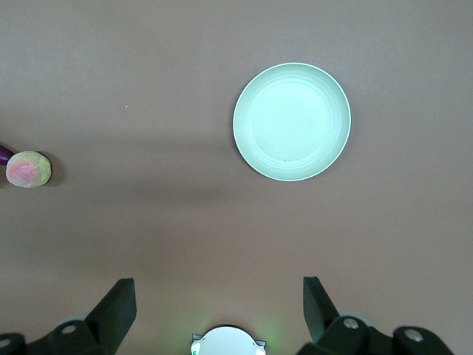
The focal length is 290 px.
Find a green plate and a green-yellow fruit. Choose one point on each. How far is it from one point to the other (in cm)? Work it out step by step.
Green plate: at (291, 122), depth ≈ 57.0 cm
Green-yellow fruit: at (28, 168), depth ≈ 57.3 cm
Offset in the image plane ≈ 53.9 cm
Depth offset = 57.3 − 57.0 = 0.3 cm
Distance = √(offset in the image plane² + depth offset²) = √(53.9² + 0.3²) = 53.9 cm
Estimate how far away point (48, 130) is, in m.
0.610
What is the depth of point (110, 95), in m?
0.582
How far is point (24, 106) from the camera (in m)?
0.599
